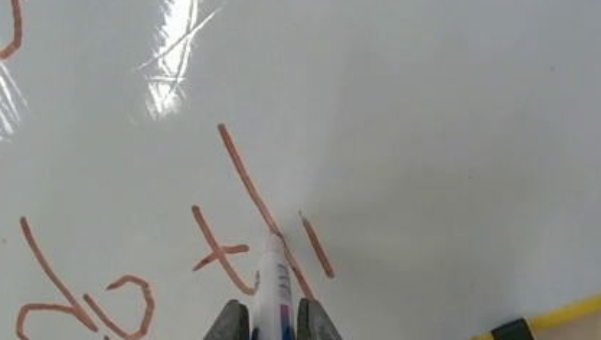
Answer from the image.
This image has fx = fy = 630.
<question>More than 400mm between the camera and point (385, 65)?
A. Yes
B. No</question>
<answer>B</answer>
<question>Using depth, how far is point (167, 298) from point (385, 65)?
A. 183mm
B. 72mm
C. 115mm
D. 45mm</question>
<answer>C</answer>
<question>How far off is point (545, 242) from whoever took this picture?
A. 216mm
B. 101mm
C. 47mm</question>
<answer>A</answer>
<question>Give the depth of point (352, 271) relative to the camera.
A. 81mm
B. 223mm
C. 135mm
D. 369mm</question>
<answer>B</answer>
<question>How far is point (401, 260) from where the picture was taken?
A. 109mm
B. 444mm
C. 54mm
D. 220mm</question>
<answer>D</answer>
